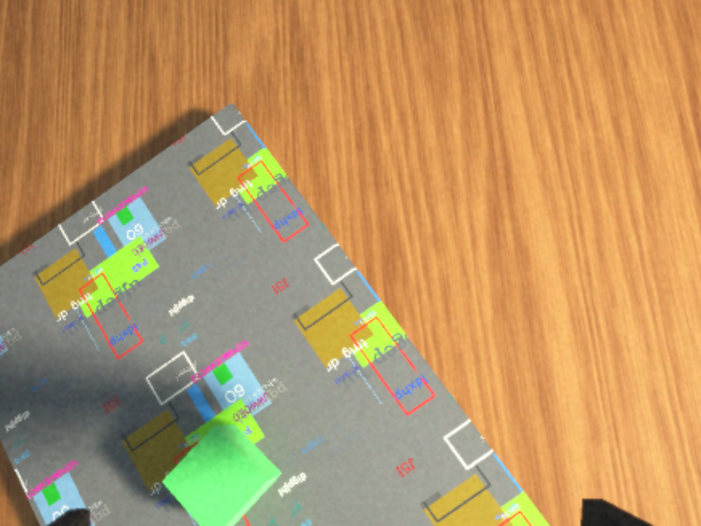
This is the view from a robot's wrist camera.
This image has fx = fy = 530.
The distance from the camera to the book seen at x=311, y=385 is 20cm.
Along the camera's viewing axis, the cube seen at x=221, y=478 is 17cm out.
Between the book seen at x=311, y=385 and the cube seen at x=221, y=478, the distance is 5cm.
